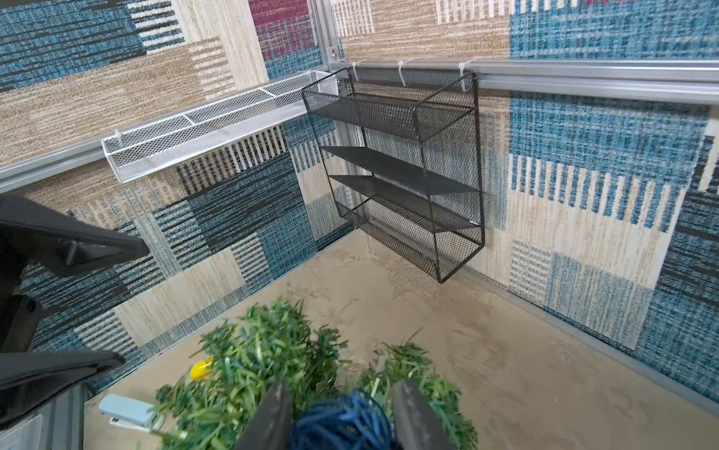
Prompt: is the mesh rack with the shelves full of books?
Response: no, its shelves look empty.

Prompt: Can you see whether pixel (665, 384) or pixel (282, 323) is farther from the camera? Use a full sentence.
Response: Comparing pixel (282, 323) and pixel (665, 384), the more distant object is pixel (665, 384).

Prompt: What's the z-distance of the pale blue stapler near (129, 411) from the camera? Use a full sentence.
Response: The camera is separated from the pale blue stapler near (129, 411) by 0.542 m.

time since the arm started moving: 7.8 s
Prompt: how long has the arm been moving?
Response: it has been moving for 7.8 seconds.

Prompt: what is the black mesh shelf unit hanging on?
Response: it's hanging on the patterned wall panel, from the metal rail.

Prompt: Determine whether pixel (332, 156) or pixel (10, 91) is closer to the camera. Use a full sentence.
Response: Measured from the camera, the closer of pixel (332, 156) and pixel (10, 91) is pixel (10, 91).

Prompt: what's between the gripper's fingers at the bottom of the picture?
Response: a bundle of dark blue strands

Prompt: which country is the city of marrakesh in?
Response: morocco

